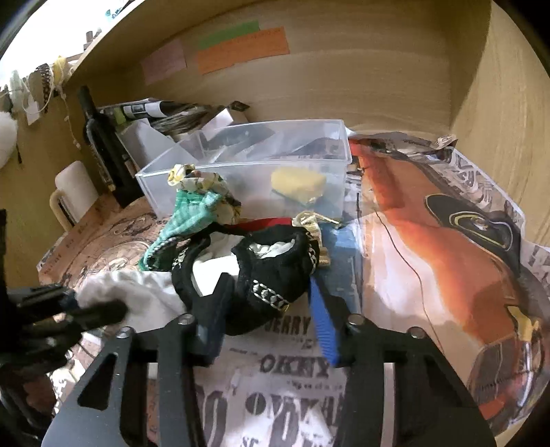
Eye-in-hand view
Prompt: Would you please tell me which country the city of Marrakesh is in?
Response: Marrakesh is in Morocco.

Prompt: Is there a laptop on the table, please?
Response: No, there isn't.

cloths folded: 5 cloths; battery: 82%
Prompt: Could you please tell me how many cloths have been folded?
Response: 5 cloths have been folded.

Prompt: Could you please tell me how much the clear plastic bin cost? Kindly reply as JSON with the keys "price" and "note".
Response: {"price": null, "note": "The photo can't show what the bin cost."}

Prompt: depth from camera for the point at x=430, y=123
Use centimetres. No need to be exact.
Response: ~29 cm

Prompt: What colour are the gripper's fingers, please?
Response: Black.

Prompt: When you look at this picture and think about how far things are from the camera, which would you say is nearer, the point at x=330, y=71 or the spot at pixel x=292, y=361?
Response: The spot at pixel x=292, y=361

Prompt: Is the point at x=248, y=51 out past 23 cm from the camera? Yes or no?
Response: Yes

